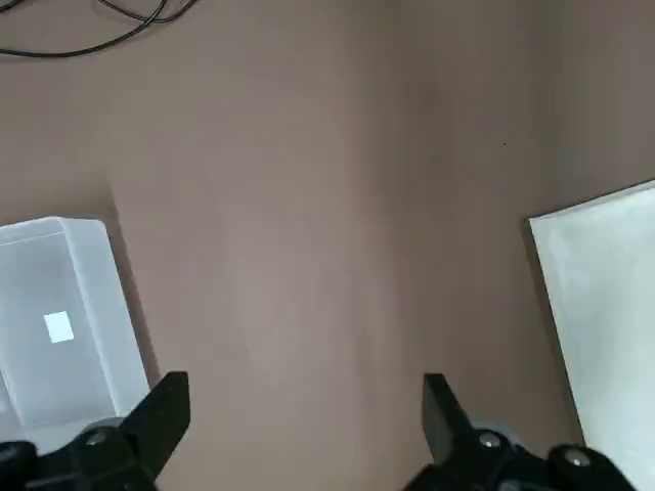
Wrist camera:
the spot at (82, 267) or the spot at (419, 402) farther away: The spot at (419, 402).
the spot at (83, 388) to the spot at (481, 431) depth separation: 524 millimetres.
lens-to-spot at (496, 335) distance: 602 millimetres.
the spot at (52, 88) camera range: 573 millimetres.
viewer distance to the spot at (216, 304): 606 millimetres.
d(the spot at (216, 304), the spot at (481, 431)): 549 millimetres.
Euclidean distance the spot at (52, 88) to the spot at (82, 267): 276 millimetres.
